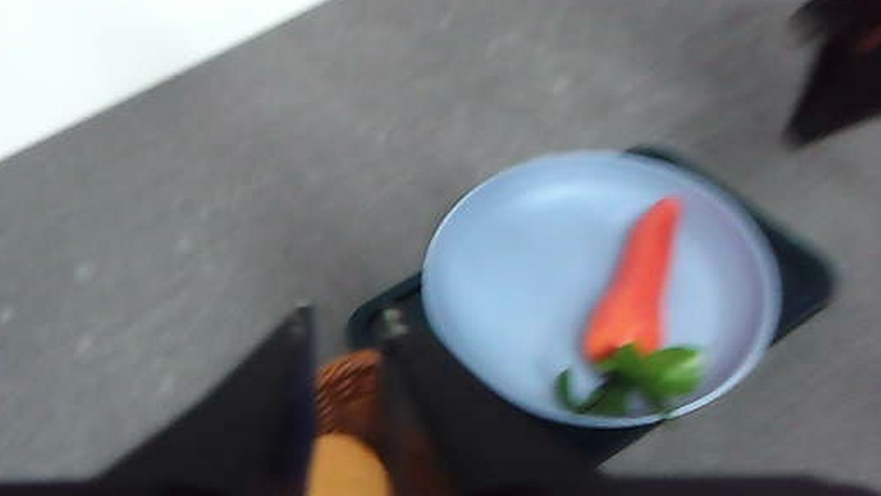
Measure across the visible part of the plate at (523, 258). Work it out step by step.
True size ≈ 20.7 cm
Edges: (424, 289), (779, 289)
Size in pixels = 779 - 424 = 355 px
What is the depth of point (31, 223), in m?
0.690
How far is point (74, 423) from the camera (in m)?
0.530
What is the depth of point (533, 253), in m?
0.537
